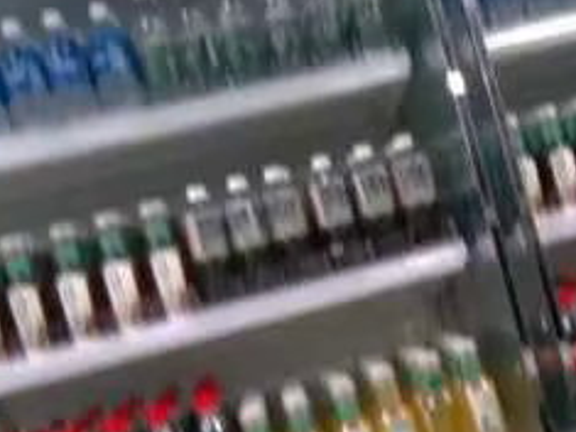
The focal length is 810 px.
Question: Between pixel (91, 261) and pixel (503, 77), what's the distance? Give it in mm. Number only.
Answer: 803

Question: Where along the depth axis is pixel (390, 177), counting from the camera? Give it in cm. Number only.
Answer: 137.5

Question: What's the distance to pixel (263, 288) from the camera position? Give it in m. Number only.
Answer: 1.351

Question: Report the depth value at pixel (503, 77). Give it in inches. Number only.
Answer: 59.2

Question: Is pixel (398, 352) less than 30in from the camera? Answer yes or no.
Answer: no

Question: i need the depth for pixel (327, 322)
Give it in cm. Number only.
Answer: 158.6

